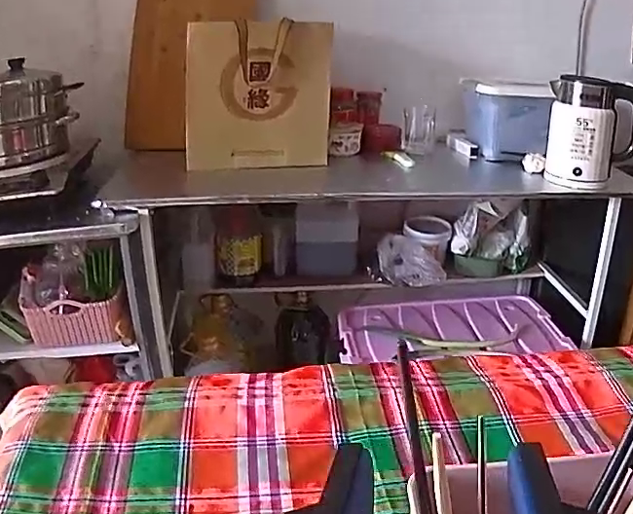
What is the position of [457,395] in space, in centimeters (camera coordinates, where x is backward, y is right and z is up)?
(-56.1, 13.5, -13.5)

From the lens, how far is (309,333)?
5.247 feet

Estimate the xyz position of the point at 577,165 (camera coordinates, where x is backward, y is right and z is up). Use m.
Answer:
(-1.174, 0.545, 0.202)

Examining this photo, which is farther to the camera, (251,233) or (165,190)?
(251,233)

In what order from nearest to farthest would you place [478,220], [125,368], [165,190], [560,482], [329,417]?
1. [560,482]
2. [329,417]
3. [165,190]
4. [125,368]
5. [478,220]

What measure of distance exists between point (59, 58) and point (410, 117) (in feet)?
3.05

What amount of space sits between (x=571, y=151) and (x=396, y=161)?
39.6cm

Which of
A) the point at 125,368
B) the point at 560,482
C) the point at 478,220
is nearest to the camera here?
the point at 560,482

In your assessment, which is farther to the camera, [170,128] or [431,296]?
[431,296]

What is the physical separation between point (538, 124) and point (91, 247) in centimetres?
105.0

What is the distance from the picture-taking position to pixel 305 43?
1.21 m

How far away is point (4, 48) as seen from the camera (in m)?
1.36

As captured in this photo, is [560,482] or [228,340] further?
[228,340]

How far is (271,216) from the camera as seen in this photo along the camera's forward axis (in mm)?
1497

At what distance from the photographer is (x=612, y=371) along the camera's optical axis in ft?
1.93

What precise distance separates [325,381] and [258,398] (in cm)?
7.2

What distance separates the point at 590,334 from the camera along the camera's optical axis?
1340 mm

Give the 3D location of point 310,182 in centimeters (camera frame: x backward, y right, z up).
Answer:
(-121.7, -1.5, 15.1)

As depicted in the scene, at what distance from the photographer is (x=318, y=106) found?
4.163 feet

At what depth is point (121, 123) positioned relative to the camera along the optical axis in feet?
4.86

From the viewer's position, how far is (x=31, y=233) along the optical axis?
105.3 centimetres

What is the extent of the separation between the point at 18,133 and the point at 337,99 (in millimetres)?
768

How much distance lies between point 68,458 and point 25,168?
32.49 inches
